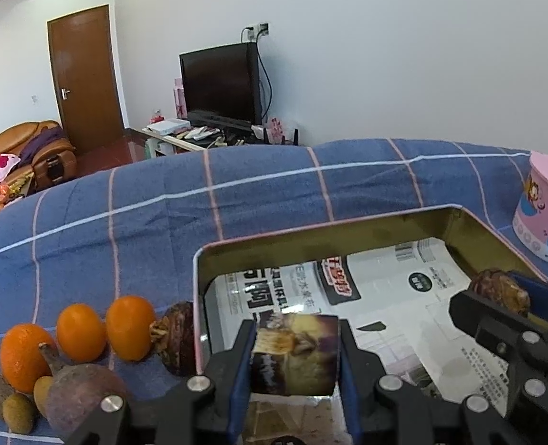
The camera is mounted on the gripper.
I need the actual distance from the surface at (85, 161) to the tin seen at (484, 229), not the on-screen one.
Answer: 3894 mm
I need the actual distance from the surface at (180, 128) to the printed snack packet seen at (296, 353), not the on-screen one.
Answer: 1983 mm
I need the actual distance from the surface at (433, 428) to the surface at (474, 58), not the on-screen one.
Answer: 1068 mm
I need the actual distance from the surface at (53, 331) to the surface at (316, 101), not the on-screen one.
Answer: 1334 mm
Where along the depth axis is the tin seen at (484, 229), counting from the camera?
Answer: 171 mm
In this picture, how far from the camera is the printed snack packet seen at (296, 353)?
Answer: 88 mm
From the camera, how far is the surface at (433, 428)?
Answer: 53 mm
